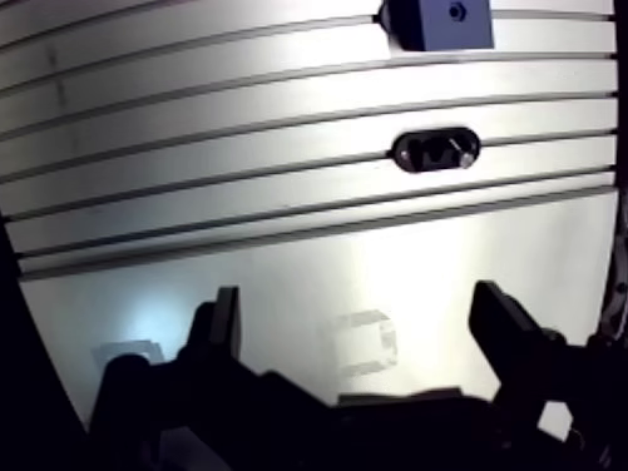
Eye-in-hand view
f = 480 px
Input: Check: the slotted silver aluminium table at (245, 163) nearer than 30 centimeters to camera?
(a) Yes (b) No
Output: (b) No
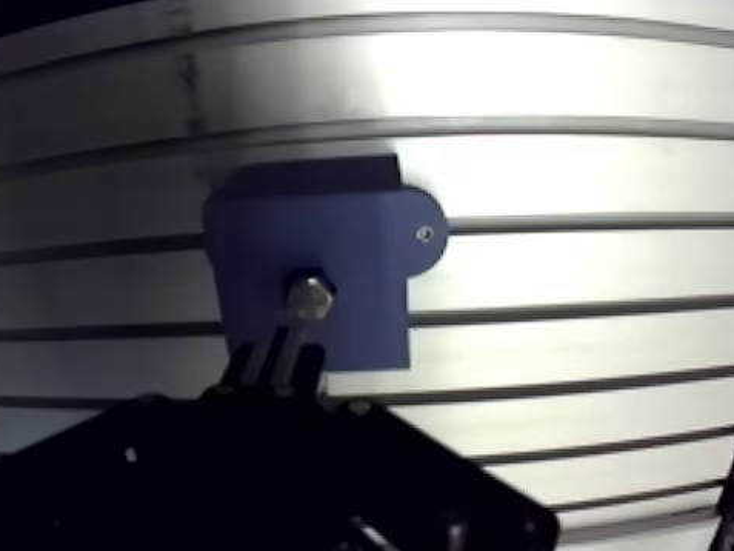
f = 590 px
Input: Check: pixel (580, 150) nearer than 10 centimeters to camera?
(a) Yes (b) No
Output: (b) No
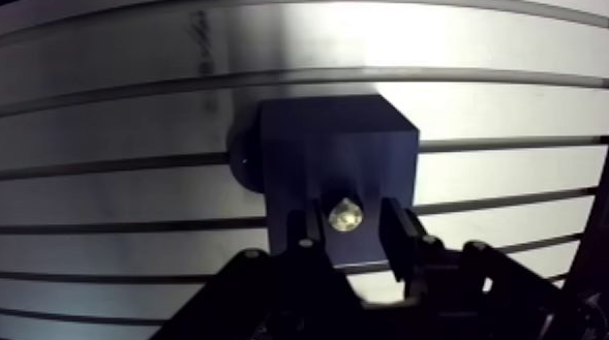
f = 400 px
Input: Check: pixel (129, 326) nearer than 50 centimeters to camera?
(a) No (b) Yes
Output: (b) Yes
